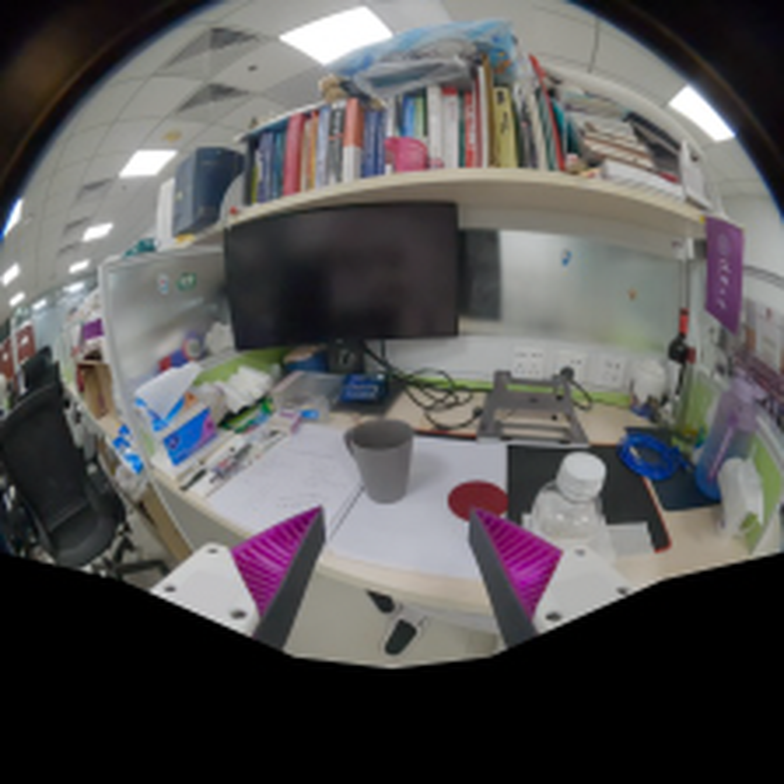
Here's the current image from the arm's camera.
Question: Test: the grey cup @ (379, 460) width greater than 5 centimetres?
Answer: Yes.

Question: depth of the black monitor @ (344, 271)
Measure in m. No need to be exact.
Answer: Depth: 0.64 metres.

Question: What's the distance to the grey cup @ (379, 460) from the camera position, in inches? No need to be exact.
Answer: I'd say 14 inches.

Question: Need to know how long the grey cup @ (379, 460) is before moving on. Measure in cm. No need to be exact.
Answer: Probably 12 centimetres.

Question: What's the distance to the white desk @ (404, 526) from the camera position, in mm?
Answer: About 373 millimetres.

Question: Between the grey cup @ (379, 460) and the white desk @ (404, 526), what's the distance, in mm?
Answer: About 98 millimetres, straight-line.

